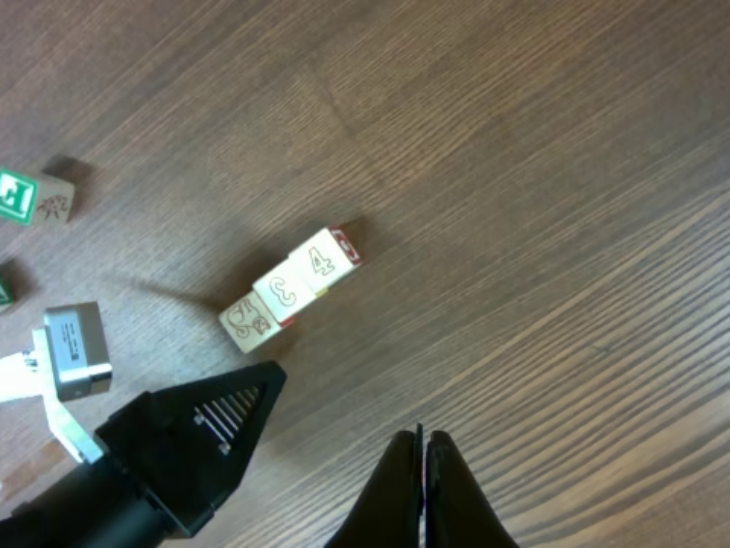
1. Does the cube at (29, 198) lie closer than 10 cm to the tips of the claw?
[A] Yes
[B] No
[B]
